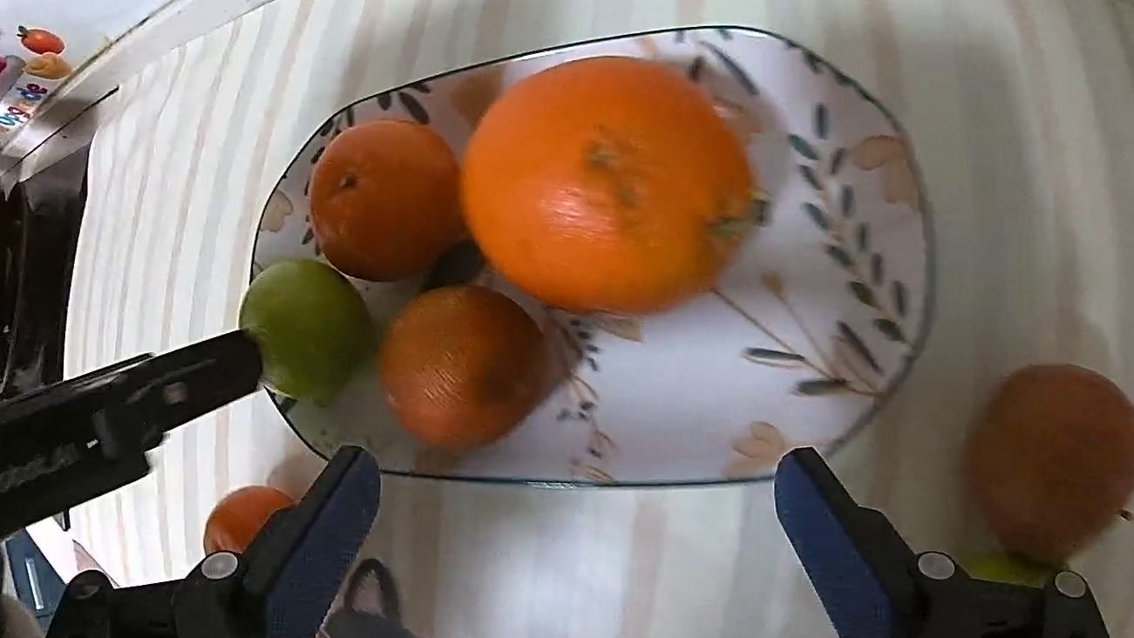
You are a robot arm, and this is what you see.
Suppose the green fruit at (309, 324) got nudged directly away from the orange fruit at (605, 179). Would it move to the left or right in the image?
left

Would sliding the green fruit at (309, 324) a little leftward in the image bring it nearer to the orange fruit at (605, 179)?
no

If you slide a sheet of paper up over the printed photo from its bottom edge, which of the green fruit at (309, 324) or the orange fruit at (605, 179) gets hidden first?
the green fruit

